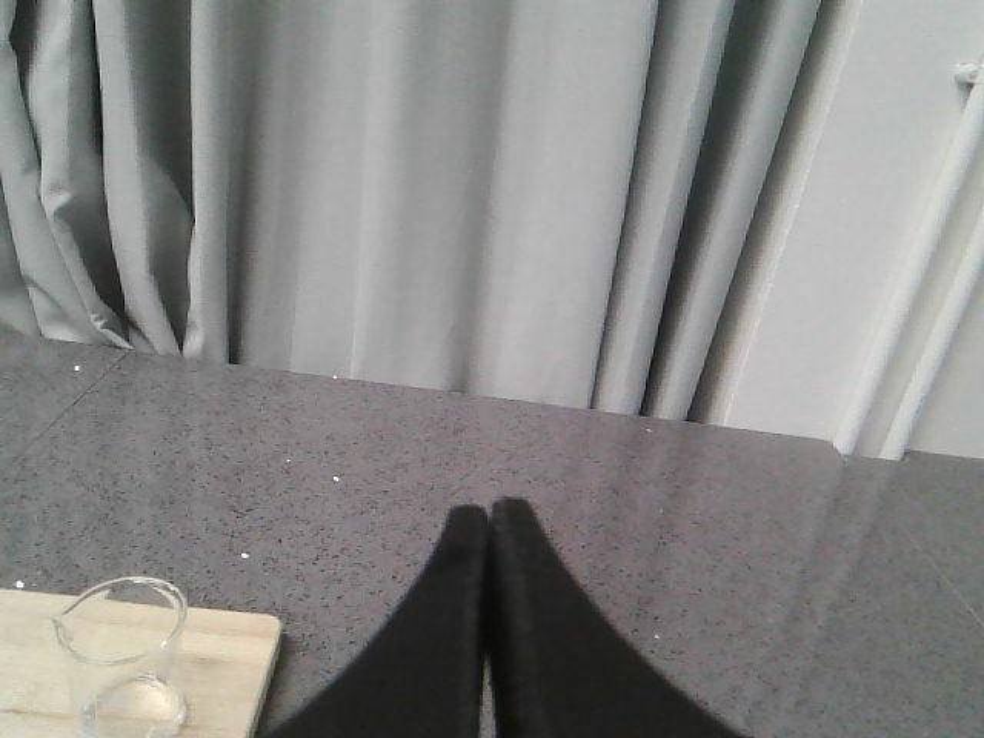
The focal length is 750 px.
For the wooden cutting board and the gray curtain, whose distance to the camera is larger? gray curtain
